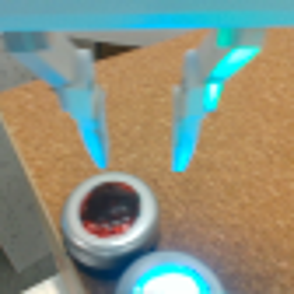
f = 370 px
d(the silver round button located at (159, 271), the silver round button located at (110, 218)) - 5.0cm
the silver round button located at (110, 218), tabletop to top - 3.9cm
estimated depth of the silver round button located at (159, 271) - 21.8cm
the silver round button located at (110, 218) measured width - 6.0cm
